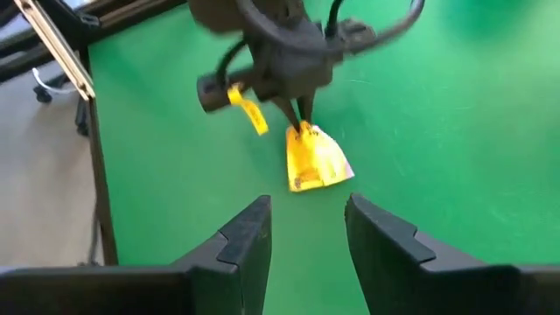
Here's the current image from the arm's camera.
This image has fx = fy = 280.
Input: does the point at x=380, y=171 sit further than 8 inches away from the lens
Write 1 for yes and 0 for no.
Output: 1
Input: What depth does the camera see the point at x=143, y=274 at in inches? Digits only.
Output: 1.3
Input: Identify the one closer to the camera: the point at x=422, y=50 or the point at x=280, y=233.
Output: point at x=280, y=233
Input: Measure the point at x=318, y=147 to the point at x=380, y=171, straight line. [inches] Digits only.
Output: 2.9
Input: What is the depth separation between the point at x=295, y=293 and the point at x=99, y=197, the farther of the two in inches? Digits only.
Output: 3.1
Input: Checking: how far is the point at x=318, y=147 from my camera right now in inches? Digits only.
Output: 12.7
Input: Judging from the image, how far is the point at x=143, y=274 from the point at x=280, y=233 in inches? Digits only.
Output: 11.3
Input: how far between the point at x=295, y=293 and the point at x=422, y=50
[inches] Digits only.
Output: 13.2
